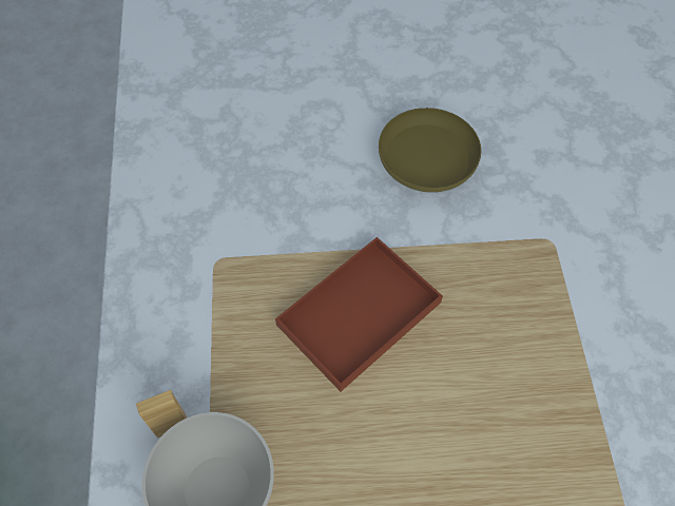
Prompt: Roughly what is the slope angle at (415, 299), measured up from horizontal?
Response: 0 deg

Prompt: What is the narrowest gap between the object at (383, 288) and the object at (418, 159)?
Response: 9.0 cm

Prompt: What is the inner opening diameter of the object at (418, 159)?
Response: 13.7 cm

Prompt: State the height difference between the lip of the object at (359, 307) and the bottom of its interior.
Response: 1.5 cm

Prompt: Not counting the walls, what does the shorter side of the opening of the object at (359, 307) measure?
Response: 10.8 cm

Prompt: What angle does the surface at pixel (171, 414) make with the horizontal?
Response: 90 deg

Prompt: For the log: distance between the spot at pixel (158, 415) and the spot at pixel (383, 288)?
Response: 30.8 cm

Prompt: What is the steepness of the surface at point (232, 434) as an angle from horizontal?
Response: 65 deg

